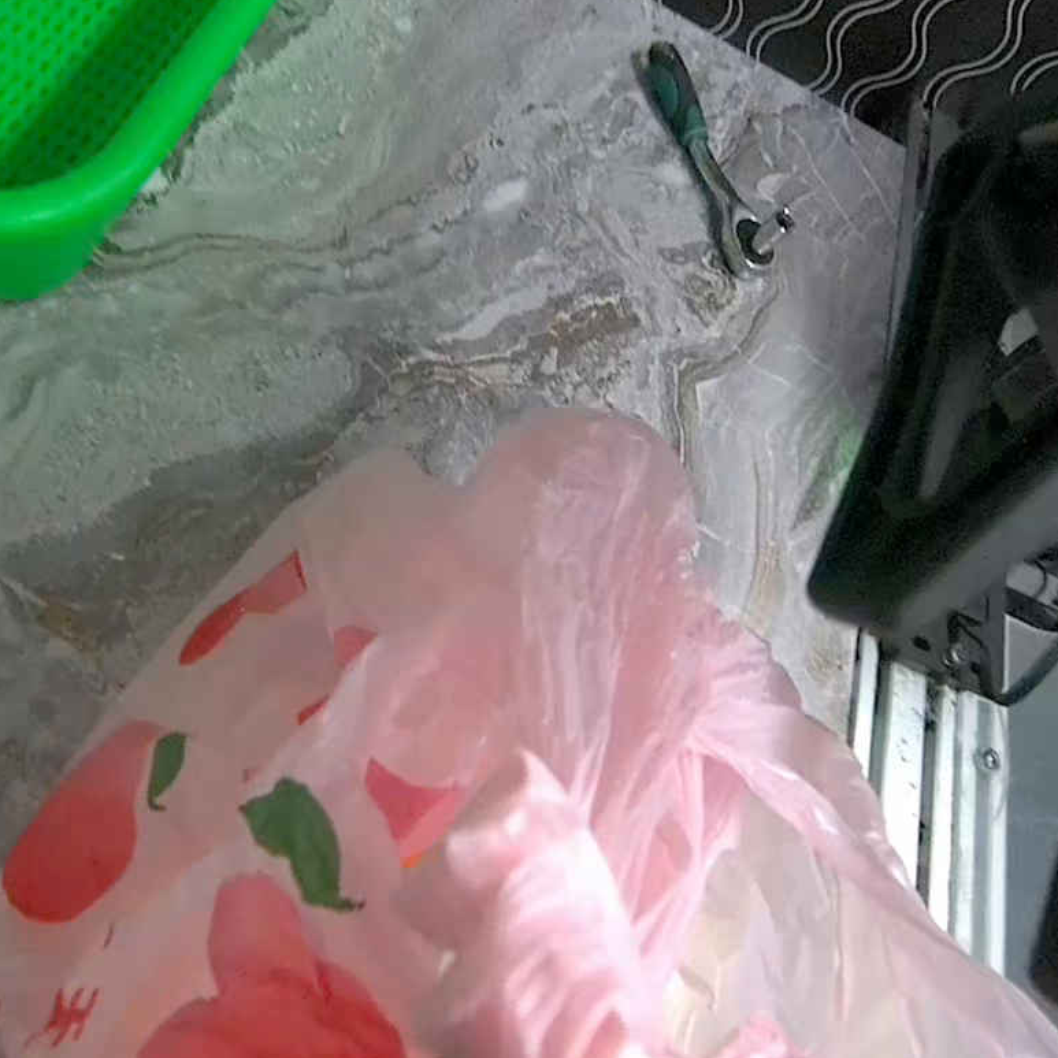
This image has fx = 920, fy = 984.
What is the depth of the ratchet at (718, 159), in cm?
54.3
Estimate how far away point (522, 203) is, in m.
0.495
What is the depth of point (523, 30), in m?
0.546
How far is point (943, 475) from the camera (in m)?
0.109
